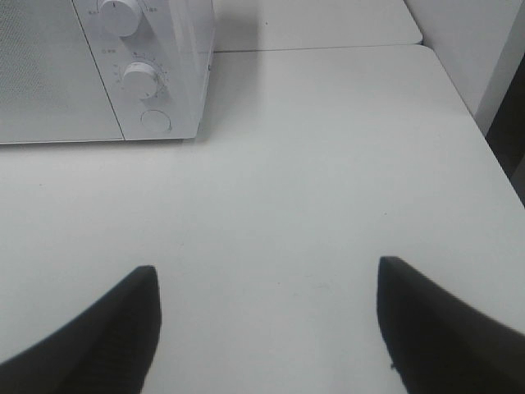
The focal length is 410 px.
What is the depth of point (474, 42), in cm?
55.5
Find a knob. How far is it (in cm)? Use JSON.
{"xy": [120, 16], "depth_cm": 38.4}
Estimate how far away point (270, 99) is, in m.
0.60
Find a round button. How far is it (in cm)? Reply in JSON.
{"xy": [156, 121], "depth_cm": 49.3}
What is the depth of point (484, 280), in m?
0.39
